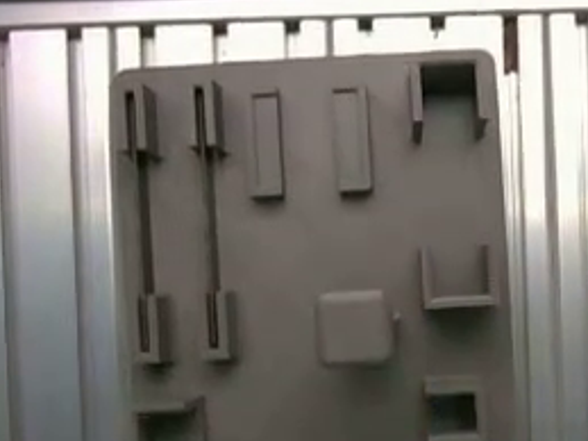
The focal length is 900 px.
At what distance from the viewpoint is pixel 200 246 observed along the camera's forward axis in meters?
0.498

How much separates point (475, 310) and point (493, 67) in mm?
129

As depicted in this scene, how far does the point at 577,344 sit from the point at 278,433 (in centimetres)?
17.0

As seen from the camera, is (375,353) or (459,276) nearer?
(375,353)

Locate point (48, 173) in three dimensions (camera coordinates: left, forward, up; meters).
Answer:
(0.132, 0.526, 0.023)

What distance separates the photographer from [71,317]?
1.689ft

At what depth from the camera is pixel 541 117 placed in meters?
0.490

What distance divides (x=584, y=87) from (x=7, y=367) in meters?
0.352

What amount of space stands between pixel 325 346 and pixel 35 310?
0.230 metres

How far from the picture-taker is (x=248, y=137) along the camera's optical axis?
1.620 feet

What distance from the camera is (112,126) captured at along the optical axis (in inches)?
20.17

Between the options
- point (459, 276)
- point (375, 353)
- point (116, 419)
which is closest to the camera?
point (375, 353)

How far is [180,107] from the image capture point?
50.6 centimetres

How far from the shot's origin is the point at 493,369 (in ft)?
1.544

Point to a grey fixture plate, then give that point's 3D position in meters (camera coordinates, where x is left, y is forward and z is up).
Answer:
[316,264], at (-0.013, 0.489, -0.024)

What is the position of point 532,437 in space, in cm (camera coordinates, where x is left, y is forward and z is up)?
(-12.9, 46.8, -11.7)

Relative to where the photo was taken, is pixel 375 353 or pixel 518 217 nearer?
pixel 375 353

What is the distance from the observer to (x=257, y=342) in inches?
19.26
